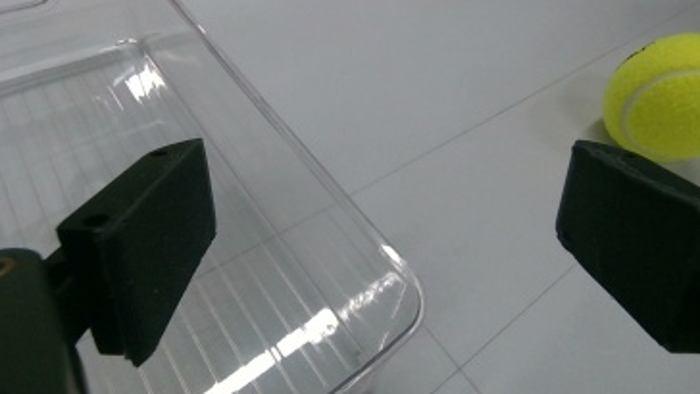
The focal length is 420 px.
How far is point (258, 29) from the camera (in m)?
0.282
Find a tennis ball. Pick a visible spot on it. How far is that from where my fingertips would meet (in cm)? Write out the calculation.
Where the fingertips would meet: pixel (378, 180), depth: about 10.8 cm
Tennis ball: pixel (681, 100), depth: about 20.2 cm
Forward = object depth - fingertip depth = 20.2 - 10.8 = 9.4 cm
Right of the fingertips: about 15.2 cm
Down from the fingertips: about -4.3 cm
Straight-line distance = sqrt(forward^2 + right^2 + down^2) = sqrt(9.4^2 + 15.2^2 + (-4.3)^2) = 18.4 cm
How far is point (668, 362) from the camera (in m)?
0.172
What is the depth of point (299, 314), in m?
0.168
